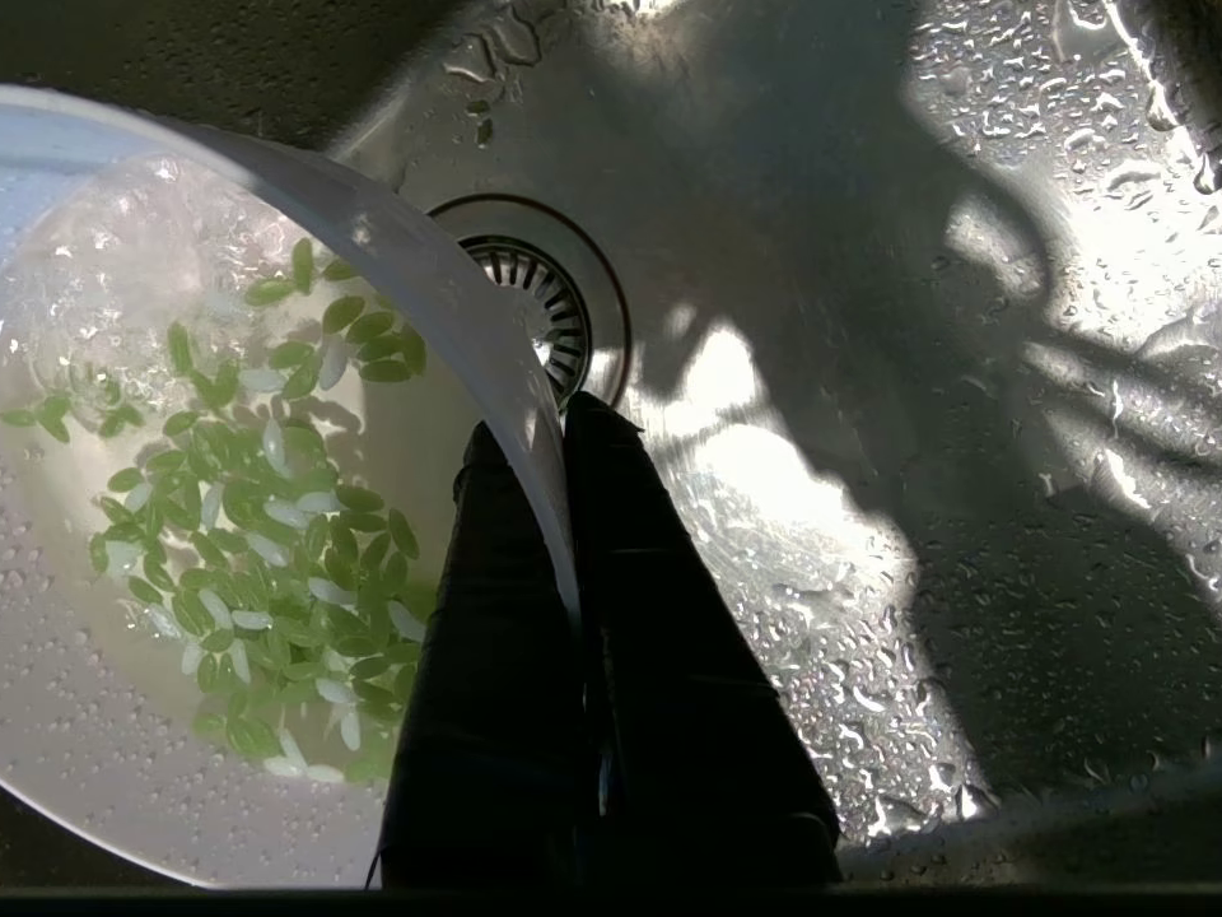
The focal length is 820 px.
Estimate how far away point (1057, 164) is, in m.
0.24
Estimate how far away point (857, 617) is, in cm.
30.4
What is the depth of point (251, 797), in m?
0.17
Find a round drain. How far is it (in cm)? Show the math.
Position in the image: (535, 252)
Endpoints: (490, 196), (620, 389)
Apparent size = √((620 − 490)² + (389 − 196)²) = 233 px
Actual size ≈ 8.8 cm
Depth = focal length × actual size / apparent size = 820 × 8.8 / 233 = 31.0 cm
